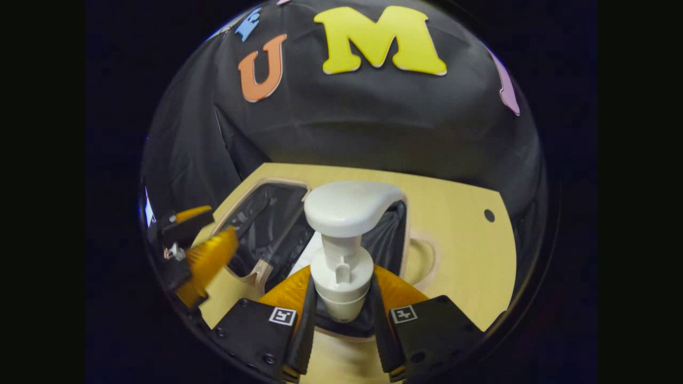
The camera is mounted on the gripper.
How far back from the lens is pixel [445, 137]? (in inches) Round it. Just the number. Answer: 18
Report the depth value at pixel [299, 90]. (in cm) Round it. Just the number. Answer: 43
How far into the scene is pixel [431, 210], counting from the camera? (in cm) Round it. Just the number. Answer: 40
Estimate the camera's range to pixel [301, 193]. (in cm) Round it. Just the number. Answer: 47
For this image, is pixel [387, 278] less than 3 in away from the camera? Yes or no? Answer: no
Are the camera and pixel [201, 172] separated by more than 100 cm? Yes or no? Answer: no
